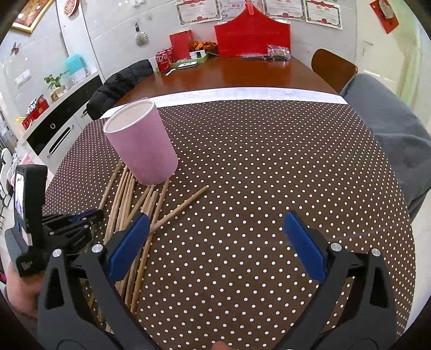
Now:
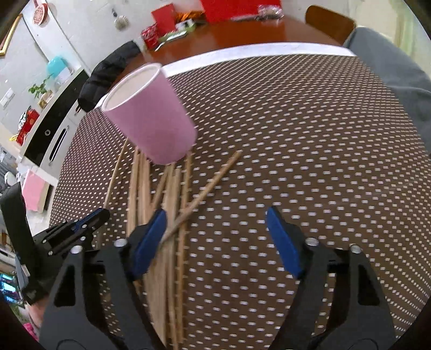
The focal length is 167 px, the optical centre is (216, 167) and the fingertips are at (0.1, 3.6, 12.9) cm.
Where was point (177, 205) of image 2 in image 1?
[149, 220]
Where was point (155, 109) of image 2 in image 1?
[144, 139]
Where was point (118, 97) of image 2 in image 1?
[117, 122]
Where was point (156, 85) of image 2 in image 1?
[149, 119]
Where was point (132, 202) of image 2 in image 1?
[114, 211]
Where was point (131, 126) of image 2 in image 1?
[123, 150]
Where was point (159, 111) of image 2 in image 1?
[148, 142]
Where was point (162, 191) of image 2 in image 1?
[139, 207]
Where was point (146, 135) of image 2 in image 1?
[134, 159]
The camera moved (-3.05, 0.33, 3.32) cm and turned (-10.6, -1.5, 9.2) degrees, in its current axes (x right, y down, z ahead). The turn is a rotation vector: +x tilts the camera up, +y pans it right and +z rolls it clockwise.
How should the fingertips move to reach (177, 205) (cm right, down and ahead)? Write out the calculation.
Match in image 1: (149, 220)
Lens distortion: too large to triangulate
Depth ≈ 18.2 cm
Right of the camera ≈ -4.5 cm
Down from the camera ≈ 4.3 cm
Offset = (right, down, depth) - fingertips = (-4.5, 4.3, 18.2) - (0.1, 3.6, 12.9) = (-4.6, 0.7, 5.3) cm
Is that point where the fingertips would close? no
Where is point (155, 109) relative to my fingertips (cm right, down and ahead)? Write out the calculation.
Match in image 1: (144, 139)
Lens distortion: too large to triangulate
Depth ≈ 14.6 cm
Right of the camera ≈ -5.9 cm
Down from the camera ≈ -5.5 cm
Offset = (right, down, depth) - fingertips = (-5.9, -5.5, 14.6) - (0.1, 3.6, 12.9) = (-6.0, -9.1, 1.7) cm
Is that point where the fingertips would close? no
